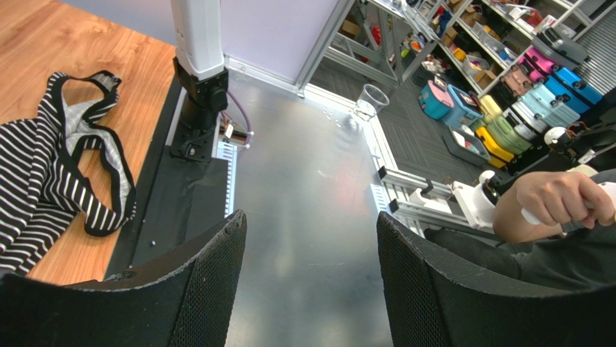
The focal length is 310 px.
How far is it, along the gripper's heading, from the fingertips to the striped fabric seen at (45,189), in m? 0.15 meters
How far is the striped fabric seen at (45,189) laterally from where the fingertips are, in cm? 33 centimeters to the left
